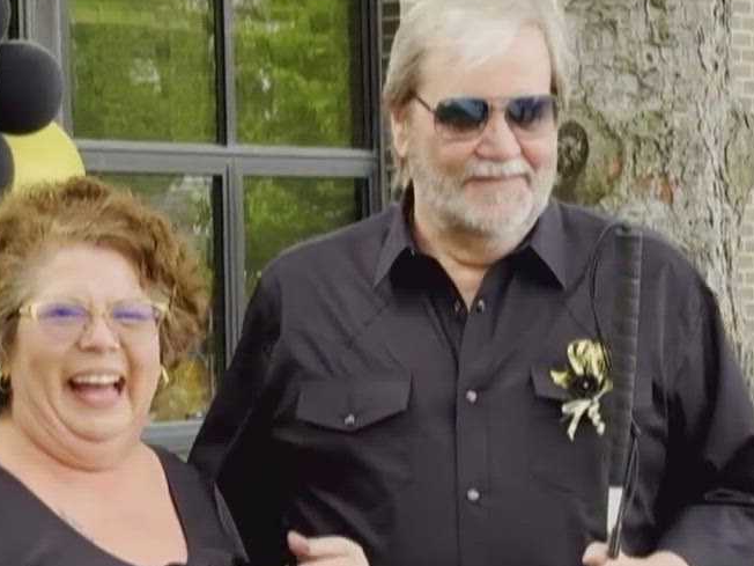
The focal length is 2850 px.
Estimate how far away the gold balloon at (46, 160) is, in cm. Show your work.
Opposite edges: (13, 178), (84, 163)
Actual span ≈ 14.6 cm
Apparent span = √((84 − 13)² + (178 − 163)²) = 73 px
Distance from the camera = focal length × actual span / apparent span = 2850 × 14.6 / 73 = 570.0 cm
